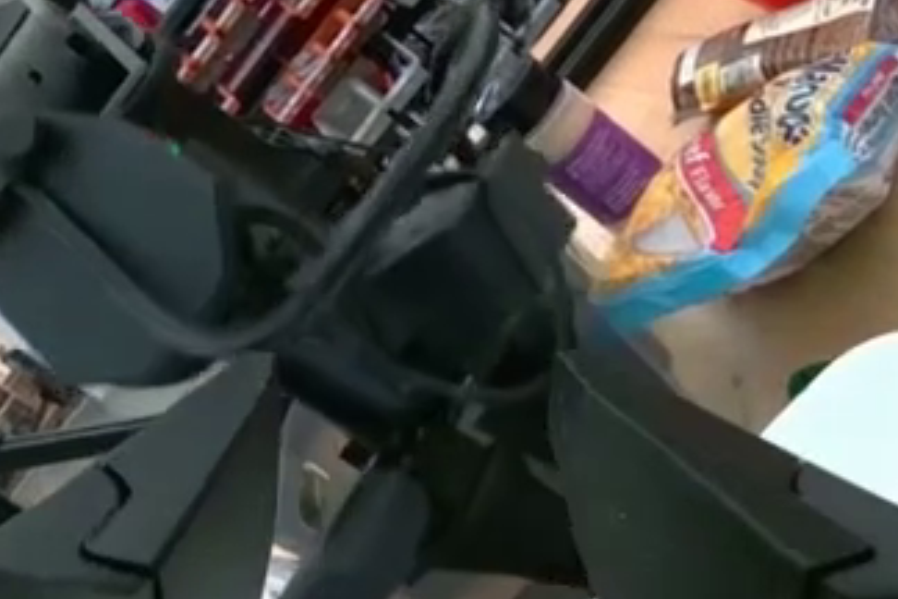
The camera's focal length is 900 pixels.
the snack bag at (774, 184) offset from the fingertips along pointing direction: 7.9in
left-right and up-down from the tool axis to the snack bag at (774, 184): 5.7in to the right and 1.5in down
